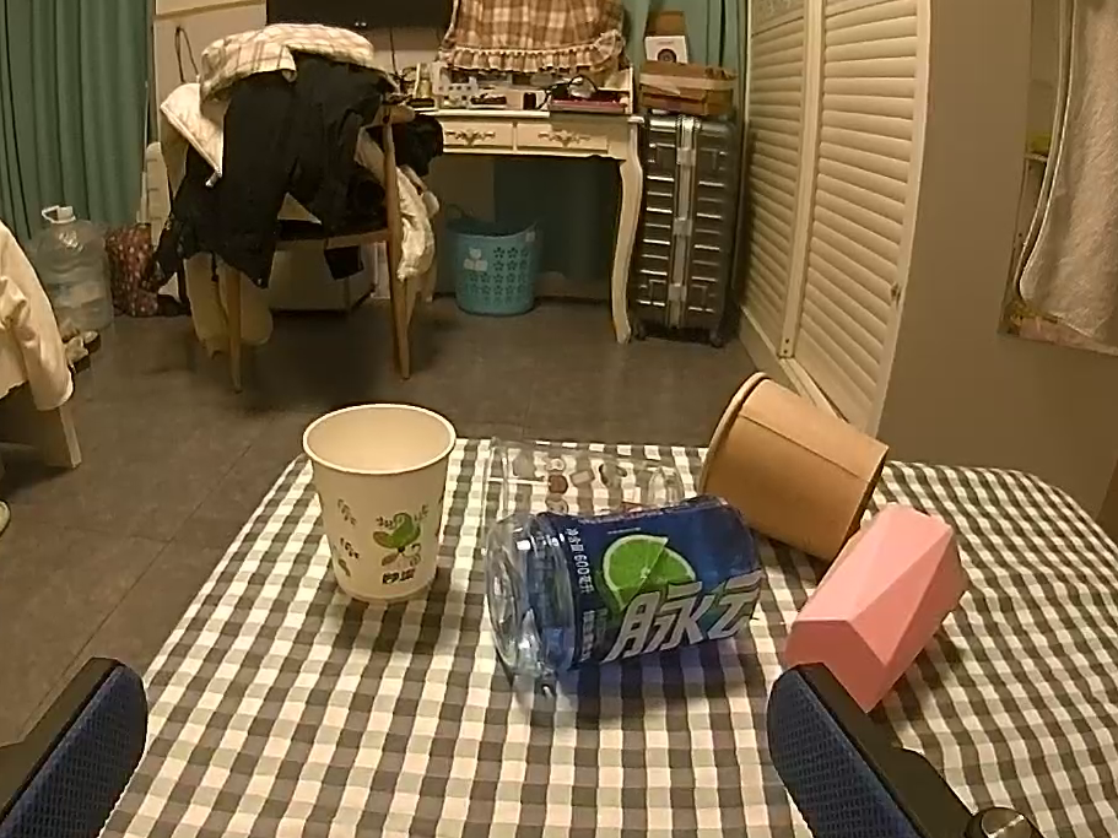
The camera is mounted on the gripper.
From the camera's view, to catch the white paper cup before it topples sideways into the blue plastic bottle at (x=626, y=589), put the support on its left or right side?
A. left
B. right
B
If the white paper cup and the blue plastic bottle at (x=626, y=589) swapped places, which way would the white paper cup have to move across the image, left or right?
A. right
B. left
A
